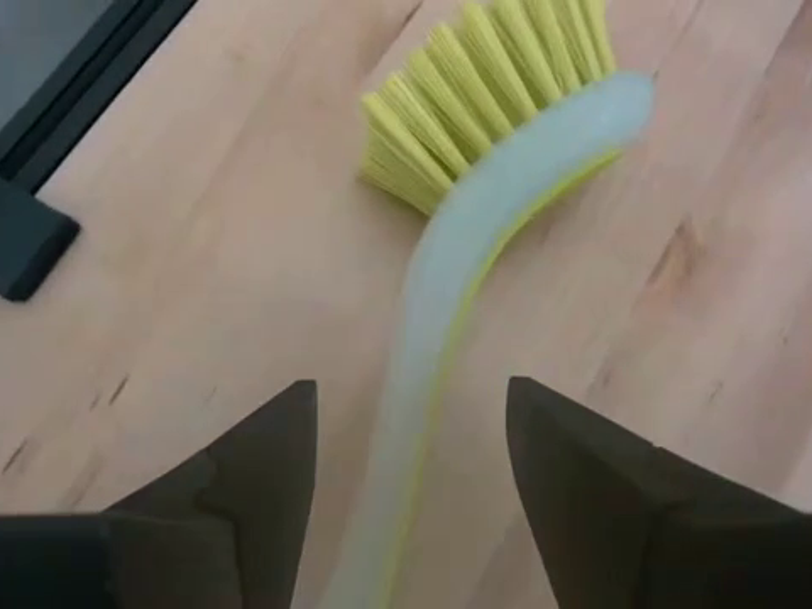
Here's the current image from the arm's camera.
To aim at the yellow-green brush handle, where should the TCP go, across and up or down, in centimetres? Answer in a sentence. Depth aside, aligning with the yellow-green brush handle needs a move of 3.6 centimetres right and 5.0 centimetres up.
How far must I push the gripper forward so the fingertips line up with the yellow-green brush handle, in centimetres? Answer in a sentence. For the fingertips to be even with the yellow-green brush handle, the arm must advance 2.8 centimetres.
